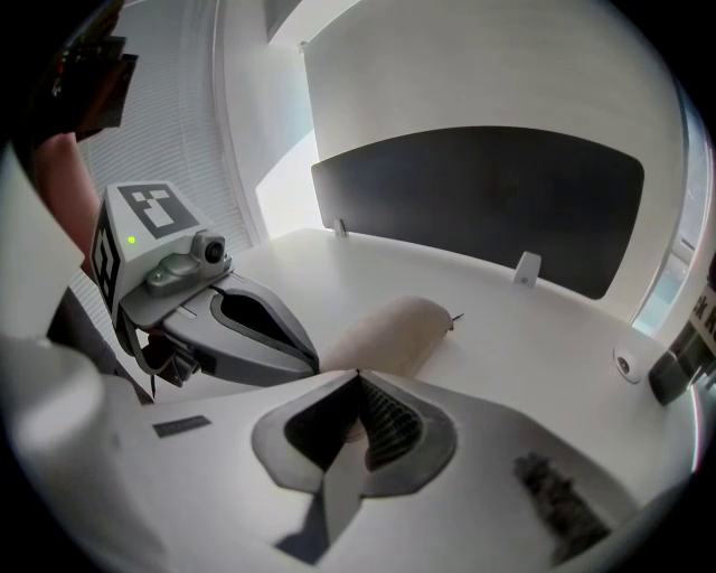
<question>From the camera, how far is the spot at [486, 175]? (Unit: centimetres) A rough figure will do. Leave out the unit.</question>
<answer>20</answer>
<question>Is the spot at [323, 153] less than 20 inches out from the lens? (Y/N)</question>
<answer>N</answer>
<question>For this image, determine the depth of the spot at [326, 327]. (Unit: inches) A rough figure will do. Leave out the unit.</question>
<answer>9</answer>
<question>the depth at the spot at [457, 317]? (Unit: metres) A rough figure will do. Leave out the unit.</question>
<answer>0.21</answer>
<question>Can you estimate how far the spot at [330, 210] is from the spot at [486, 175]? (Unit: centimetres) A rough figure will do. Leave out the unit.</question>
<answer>46</answer>
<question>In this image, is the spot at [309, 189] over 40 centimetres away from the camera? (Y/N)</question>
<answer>Y</answer>
